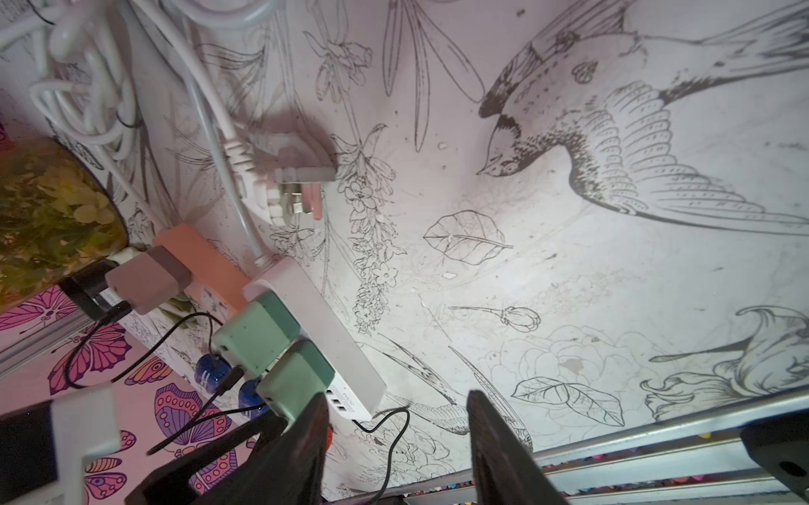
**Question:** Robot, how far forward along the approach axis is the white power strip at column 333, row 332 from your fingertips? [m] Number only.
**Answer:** 0.131

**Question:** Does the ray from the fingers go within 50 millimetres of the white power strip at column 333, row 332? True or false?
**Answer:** False.

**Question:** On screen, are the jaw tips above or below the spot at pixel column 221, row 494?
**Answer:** Above.

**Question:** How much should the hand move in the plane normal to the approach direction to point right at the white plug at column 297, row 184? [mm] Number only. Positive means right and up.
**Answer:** -58, 46

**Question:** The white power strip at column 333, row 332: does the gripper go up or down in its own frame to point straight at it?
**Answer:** down

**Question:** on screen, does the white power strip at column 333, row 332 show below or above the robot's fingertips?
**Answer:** Above.

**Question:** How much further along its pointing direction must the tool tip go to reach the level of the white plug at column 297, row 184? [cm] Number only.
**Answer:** 9.6

